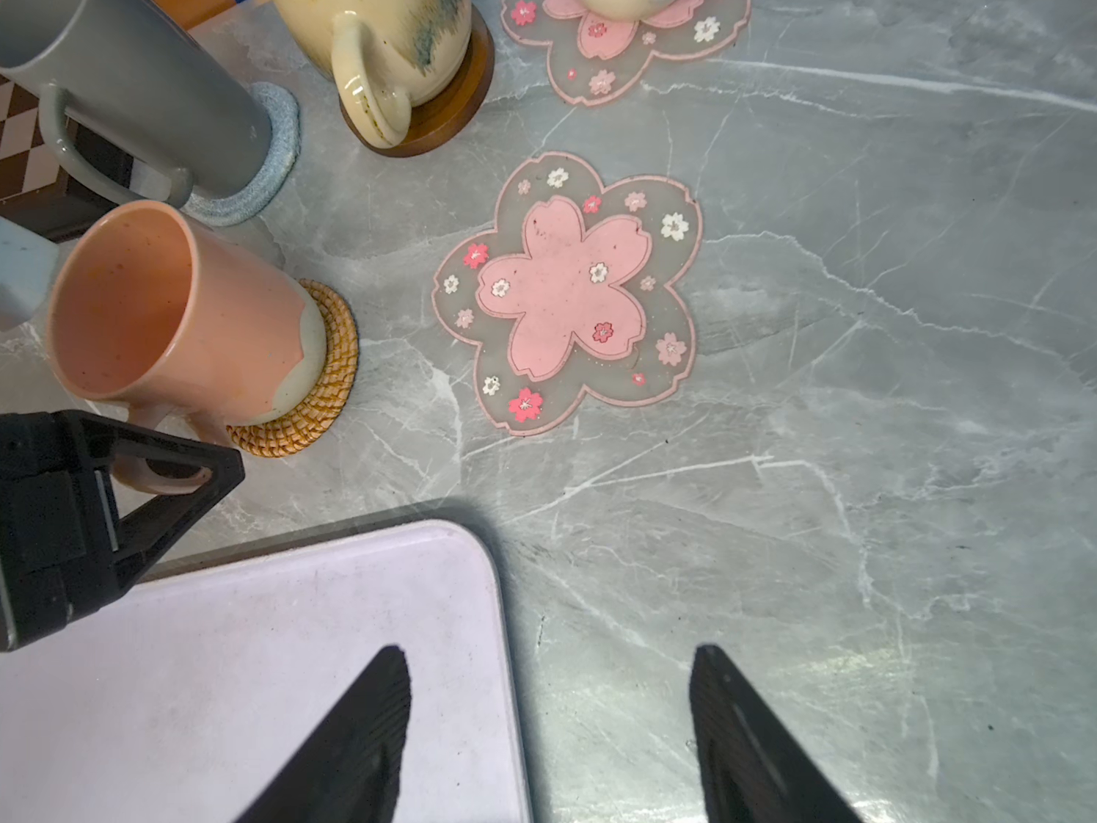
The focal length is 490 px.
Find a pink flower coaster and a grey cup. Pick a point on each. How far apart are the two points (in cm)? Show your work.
Pink flower coaster: pixel (552, 290), depth ≈ 27.5 cm
Grey cup: pixel (78, 37), depth ≈ 24.6 cm
Difference in the image plane ≈ 26.3 cm
Depth difference = 27.5 - 24.6 = 2.9 cm
Total distance = sqrt(difference in the image plane^2 + depth difference^2) = sqrt(26.3^2 + 2.9^2) = 26.5 cm
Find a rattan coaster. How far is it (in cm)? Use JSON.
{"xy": [279, 437], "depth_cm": 30.0}
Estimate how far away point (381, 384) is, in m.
0.295
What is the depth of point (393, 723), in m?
0.087
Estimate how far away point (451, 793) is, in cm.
23.5
